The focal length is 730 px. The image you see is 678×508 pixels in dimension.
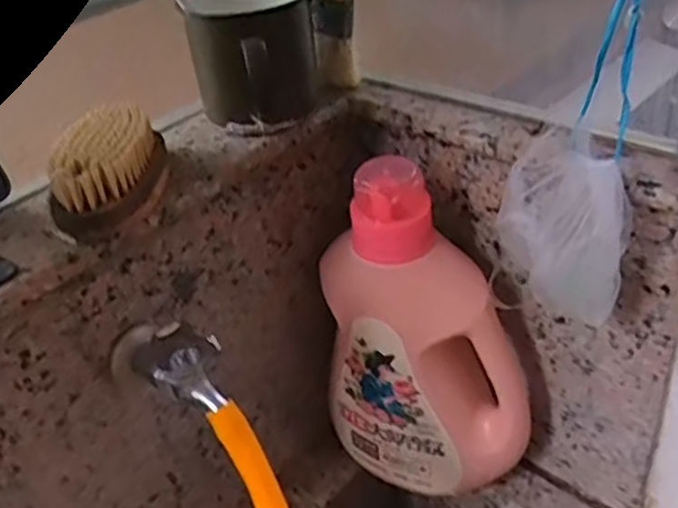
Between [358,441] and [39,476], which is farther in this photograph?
[358,441]

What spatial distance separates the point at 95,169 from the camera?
0.427 m

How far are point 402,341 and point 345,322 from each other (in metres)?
0.051

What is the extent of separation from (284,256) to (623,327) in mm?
263

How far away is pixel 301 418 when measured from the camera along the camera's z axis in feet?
2.248

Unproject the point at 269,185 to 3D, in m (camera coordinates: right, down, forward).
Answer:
(-0.054, -0.053, 0.561)

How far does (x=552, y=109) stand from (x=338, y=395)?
0.308 metres

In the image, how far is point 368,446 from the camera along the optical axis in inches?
25.97

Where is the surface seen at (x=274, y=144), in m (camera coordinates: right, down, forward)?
(-0.047, -0.080, 0.540)

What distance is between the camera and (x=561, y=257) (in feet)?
1.429

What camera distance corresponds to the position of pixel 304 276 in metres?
0.625

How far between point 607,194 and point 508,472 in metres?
0.339

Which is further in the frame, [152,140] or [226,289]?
[226,289]

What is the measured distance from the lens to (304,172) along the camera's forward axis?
1.910 feet

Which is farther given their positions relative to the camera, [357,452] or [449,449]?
[357,452]

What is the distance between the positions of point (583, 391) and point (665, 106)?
0.782 feet

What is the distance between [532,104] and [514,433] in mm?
273

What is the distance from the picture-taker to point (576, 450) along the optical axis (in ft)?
2.055

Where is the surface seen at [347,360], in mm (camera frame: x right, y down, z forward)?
(7, 88, 607)

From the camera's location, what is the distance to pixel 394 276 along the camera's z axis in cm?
54.4

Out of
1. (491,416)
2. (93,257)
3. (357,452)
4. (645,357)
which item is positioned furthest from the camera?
(357,452)

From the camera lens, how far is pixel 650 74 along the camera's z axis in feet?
1.510

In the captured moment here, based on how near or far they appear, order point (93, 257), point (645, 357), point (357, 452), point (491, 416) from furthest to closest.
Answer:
point (357, 452) → point (491, 416) → point (645, 357) → point (93, 257)
